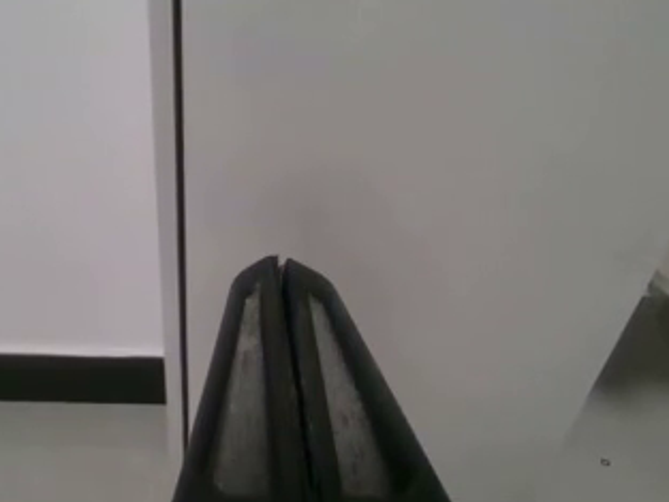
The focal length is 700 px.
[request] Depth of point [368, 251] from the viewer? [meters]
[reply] 0.344m
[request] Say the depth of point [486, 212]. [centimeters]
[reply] 34.2cm
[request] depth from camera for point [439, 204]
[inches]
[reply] 13.2in
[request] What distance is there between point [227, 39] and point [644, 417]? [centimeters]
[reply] 55.8cm
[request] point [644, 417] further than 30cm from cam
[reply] yes
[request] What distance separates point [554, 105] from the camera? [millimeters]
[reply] 314mm
